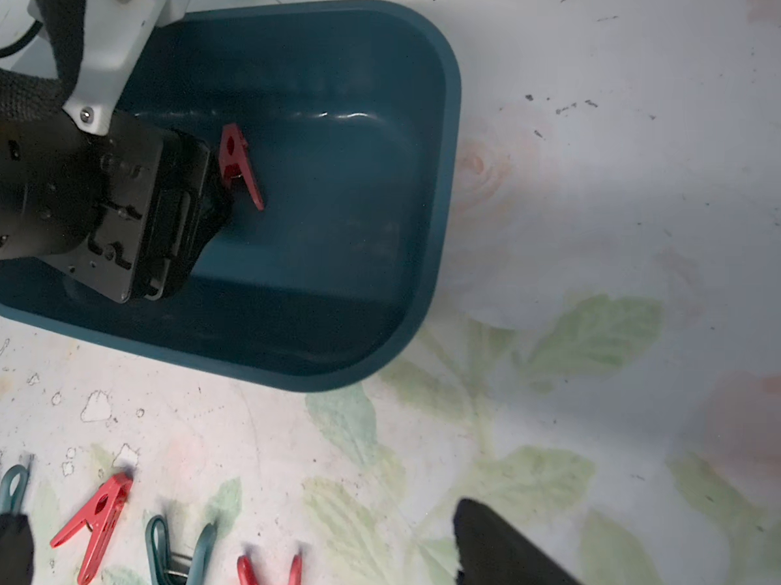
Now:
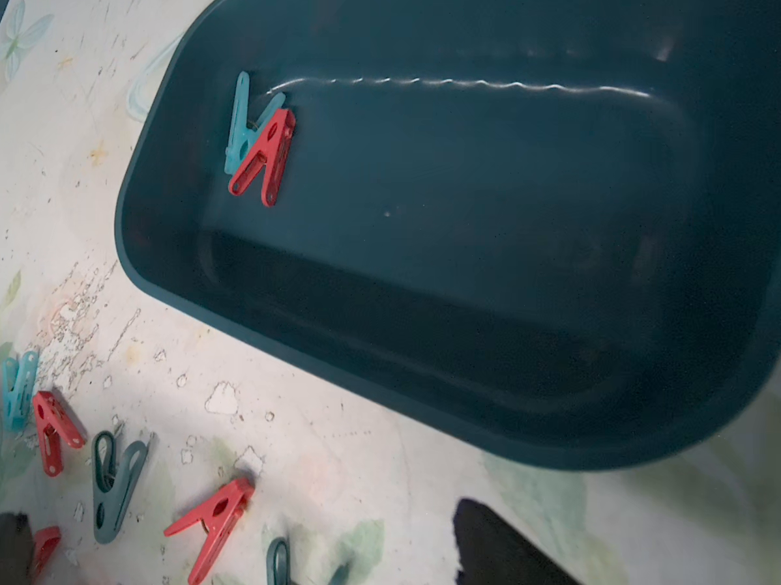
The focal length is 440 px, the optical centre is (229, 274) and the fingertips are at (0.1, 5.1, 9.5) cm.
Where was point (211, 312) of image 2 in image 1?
[80, 327]
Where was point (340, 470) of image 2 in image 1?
[203, 444]
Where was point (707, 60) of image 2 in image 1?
[404, 94]
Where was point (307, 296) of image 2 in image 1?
[162, 302]
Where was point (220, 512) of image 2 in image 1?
[102, 508]
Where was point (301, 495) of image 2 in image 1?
[173, 475]
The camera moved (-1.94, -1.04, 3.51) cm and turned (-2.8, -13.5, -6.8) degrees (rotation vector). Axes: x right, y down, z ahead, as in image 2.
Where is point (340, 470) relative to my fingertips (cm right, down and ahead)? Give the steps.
Same point in image 1: (203, 444)
Lens distortion: small
Without the rotation = (203, 444) rotated by (2.8, 13.5, 6.8) degrees = (288, 423)
Disparity in x = 288 − 340 = -52 px
Pixels from centre = 288 − 229 = 59 px
Depth = (focal length × move right − pixels from centre × move ahead) ÷ disparity = (440 × (-1.94) − 59 × 3.51) ÷ (-52) = (-853.6 − 207.09) ÷ (-52) = -1060.69 ÷ (-52) = 20.4 cm
Right of the camera ≈ 5.1 cm
Down from the camera ≈ 8.4 cm
Offset = (right, down, depth) − fingertips = (5.1, 8.4, 20.4) − (0.1, 5.1, 9.5) = (5.0, 3.3, 10.9) cm
Is that point where the fingertips would close? no
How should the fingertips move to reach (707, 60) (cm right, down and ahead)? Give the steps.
Same point in image 1: (404, 94)
Lens distortion: small
Without the rotation = (404, 94) rotated by (2.8, 13.5, 6.8) degrees = (572, 73)
Disparity in x = 572 − 707 = -135 px
Pixels from centre = 572 − 229 = 343 px
Depth = (focal length × move right − pixels from centre × move ahead) ÷ disparity = (440 × (-1.94) − 343 × 3.51) ÷ (-135) = (-853.6 − 1203.93) ÷ (-135) = -2057.53 ÷ (-135) = 15.2 cm
Right of the camera ≈ 16.5 cm
Down from the camera ≈ -7.0 cm
Offset = (right, down, depth) − fingertips = (16.5, -7.0, 15.2) − (0.1, 5.1, 9.5) = (16.4, -12.1, 5.7) cm
Is that point where the fingertips would close? no
